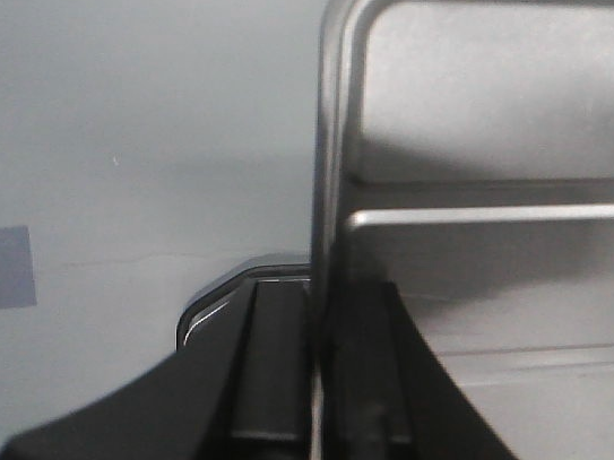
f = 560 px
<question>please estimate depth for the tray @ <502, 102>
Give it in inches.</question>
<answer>4.3 inches</answer>
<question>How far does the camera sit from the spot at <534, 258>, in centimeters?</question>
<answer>13.9 centimeters</answer>
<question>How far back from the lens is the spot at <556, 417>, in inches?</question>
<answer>6.2 inches</answer>
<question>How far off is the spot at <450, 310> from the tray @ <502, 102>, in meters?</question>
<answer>0.058 meters</answer>
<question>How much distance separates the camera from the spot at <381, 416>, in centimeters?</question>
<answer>7.1 centimeters</answer>
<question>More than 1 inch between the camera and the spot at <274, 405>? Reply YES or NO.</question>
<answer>YES</answer>
